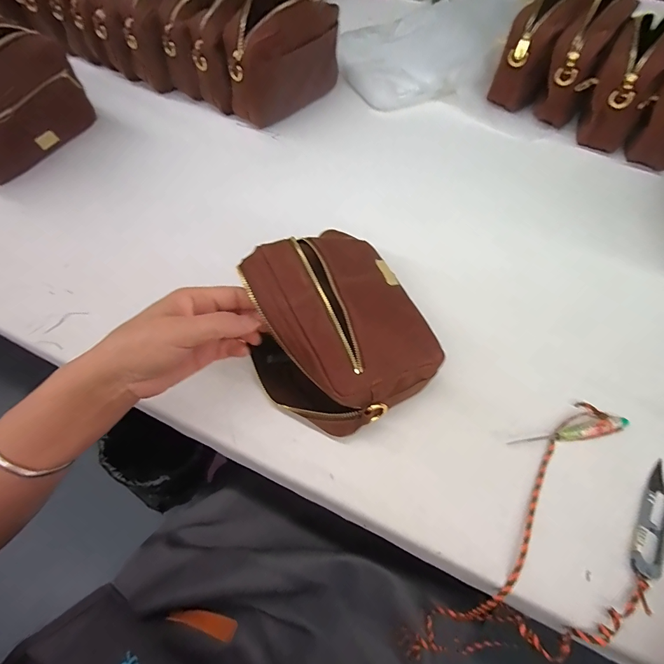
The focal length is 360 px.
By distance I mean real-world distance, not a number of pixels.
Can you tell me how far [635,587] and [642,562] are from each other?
2.0 cm

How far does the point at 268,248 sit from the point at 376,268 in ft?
0.314

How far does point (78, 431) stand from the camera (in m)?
0.267

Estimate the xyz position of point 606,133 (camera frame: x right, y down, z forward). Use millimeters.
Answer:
(405, -292, 538)

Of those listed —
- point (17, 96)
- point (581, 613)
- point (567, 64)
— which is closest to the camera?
point (581, 613)

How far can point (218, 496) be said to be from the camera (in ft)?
1.645

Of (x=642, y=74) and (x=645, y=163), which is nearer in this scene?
(x=642, y=74)

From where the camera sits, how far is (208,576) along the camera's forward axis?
0.391 meters

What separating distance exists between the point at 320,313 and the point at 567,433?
0.250m

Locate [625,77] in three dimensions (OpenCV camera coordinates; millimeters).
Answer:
(387, -335, 481)

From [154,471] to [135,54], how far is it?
794 millimetres

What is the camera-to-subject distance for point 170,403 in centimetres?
33.8

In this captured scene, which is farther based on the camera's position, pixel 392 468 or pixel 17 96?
pixel 17 96

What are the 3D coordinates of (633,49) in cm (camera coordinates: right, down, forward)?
(39.4, -36.9, 47.7)

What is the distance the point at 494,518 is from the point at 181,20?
719mm

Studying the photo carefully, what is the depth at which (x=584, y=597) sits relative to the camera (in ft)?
0.911

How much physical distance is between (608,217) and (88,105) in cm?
75.3

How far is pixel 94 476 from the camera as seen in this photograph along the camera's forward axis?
2.757ft

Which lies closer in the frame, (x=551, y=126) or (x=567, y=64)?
(x=567, y=64)

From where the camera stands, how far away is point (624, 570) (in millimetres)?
280

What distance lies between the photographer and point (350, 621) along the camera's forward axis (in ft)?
1.401

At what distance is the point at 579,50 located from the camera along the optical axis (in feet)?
1.654

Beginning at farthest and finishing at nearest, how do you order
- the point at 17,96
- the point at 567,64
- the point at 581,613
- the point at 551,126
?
the point at 551,126, the point at 567,64, the point at 17,96, the point at 581,613
